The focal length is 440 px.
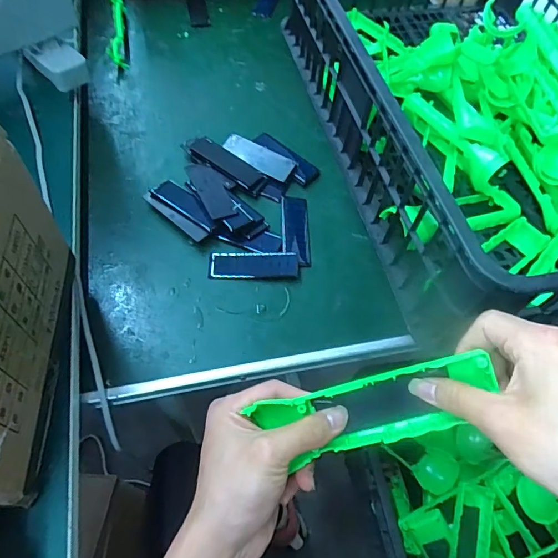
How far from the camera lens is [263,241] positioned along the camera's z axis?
47.5cm

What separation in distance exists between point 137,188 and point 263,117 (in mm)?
198

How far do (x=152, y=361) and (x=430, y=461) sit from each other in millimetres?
396

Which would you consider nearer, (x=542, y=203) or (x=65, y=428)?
(x=65, y=428)

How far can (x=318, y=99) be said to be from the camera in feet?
1.962

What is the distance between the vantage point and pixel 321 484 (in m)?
1.021

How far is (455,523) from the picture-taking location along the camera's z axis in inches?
19.55

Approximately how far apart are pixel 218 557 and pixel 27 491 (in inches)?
5.61

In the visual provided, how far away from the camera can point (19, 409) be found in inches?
11.06

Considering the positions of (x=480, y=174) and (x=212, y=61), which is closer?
(x=480, y=174)

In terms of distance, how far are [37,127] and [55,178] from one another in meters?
0.077

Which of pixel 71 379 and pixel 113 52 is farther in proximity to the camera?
pixel 113 52

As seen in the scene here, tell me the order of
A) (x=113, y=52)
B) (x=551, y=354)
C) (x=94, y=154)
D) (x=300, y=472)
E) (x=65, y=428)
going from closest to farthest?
1. (x=551, y=354)
2. (x=300, y=472)
3. (x=65, y=428)
4. (x=94, y=154)
5. (x=113, y=52)

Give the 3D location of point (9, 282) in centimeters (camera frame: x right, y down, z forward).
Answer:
(-16.8, 0.2, 27.4)

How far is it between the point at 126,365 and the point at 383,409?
0.229m

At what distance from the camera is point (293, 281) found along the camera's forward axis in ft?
1.488

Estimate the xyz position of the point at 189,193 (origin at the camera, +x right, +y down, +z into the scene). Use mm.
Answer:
(-100, -95, 492)

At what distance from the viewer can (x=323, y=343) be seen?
43.5 cm

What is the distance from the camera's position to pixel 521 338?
0.243 metres

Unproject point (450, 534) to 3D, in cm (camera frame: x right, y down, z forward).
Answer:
(19.5, 29.1, 50.0)

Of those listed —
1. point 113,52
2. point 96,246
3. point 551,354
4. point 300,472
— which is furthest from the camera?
point 113,52

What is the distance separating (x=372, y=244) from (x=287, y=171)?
0.136m

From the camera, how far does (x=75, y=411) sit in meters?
0.351
